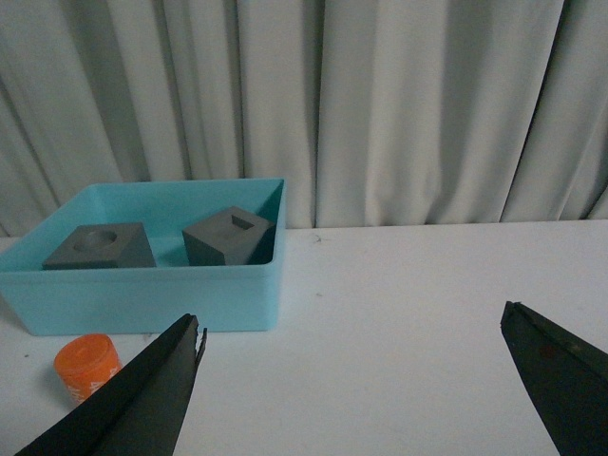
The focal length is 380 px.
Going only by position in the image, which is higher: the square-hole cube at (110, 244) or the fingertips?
The square-hole cube at (110, 244)

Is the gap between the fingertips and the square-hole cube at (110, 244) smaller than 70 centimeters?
Yes

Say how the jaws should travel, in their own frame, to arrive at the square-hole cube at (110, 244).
Left: 24.9 centimeters, down: 17.6 centimeters, forward: 31.9 centimeters

